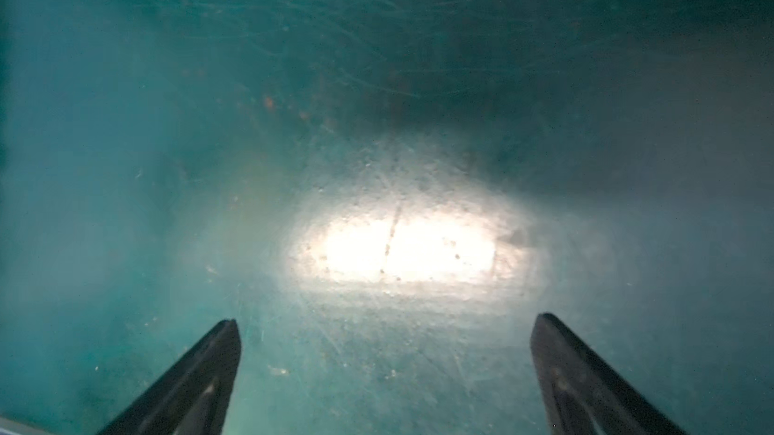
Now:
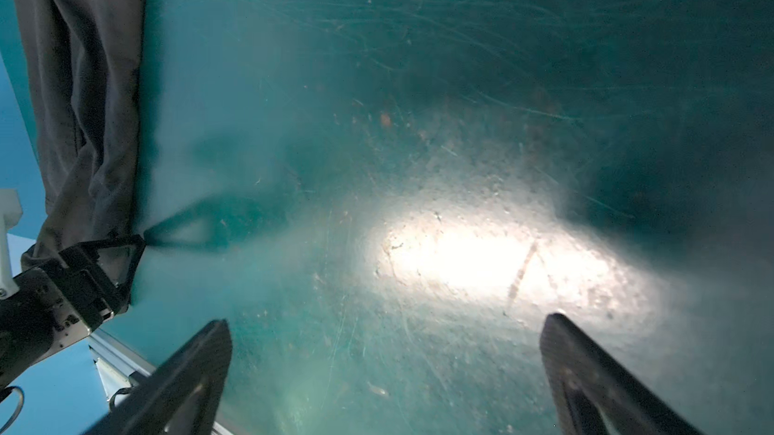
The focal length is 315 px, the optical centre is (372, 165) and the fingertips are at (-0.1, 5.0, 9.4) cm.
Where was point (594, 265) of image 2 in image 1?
[443, 216]
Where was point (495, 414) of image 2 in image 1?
[381, 363]
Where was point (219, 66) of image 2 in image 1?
[83, 50]
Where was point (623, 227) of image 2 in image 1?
[460, 181]
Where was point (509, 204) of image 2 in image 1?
[378, 173]
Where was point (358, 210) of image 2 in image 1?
[248, 194]
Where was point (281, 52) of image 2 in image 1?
[157, 36]
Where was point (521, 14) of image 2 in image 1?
[376, 7]
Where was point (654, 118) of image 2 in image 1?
[473, 93]
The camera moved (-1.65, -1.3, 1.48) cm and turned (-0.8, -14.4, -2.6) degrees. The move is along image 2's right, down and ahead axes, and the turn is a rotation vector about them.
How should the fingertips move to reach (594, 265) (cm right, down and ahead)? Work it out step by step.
Same point in image 1: (443, 216)
Lens distortion: small
With the camera's turn undone = (443, 216) rotated by (0.8, 14.4, 2.6) degrees = (530, 221)
Shift in x = 530 - 594 = -64 px
Pixels from centre = 530 - 372 = 158 px
Depth = (focal length * move right - pixels from centre * move ahead) / shift = (315 * (-1.65) - 158 * 1.48) / (-64) = (-519.75 - 233.84) / (-64) = -753.59 / (-64) = 11.8 cm
Right of the camera ~ 8.3 cm
Down from the camera ~ 3.5 cm
Offset = (right, down, depth) - fingertips = (8.3, 3.5, 11.8) - (-0.1, 5.0, 9.4) = (8.4, -1.5, 2.4) cm
Would the fingertips close on that exact spot? no
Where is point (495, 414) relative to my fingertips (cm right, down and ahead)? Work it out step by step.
Same point in image 1: (381, 363)
Lens distortion: small
With the camera's turn undone = (381, 363) rotated by (0.8, 14.4, 2.6) degrees = (453, 366)
Shift in y = 366 - 414 = -48 px
Pixels from centre = 366 - 165 = 201 px
Depth = (focal length * move down - pixels from centre * move ahead) / shift = (315 * (-1.3) - 201 * 1.48) / (-48) = (-409.5 - 297.48) / (-48) = -706.98 / (-48) = 14.7 cm
Right of the camera ~ 5.8 cm
Down from the camera ~ 10.9 cm
Offset = (right, down, depth) - fingertips = (5.8, 10.9, 14.7) - (-0.1, 5.0, 9.4) = (5.9, 5.9, 5.3) cm
Would the fingertips close on that exact spot? no
